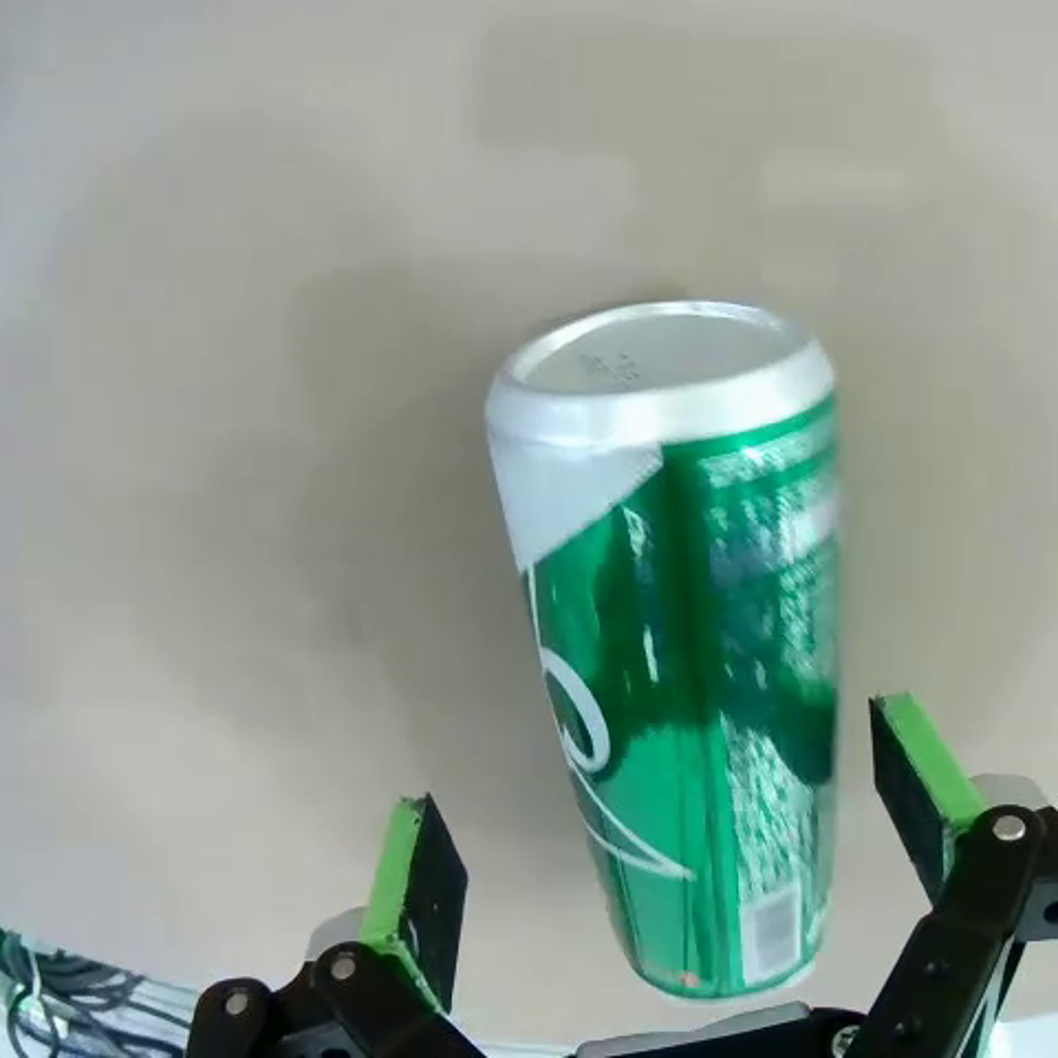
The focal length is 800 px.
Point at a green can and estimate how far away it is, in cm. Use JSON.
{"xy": [679, 660], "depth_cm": 11.5}
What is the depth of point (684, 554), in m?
0.108
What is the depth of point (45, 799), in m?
0.204
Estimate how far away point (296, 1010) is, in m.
0.093
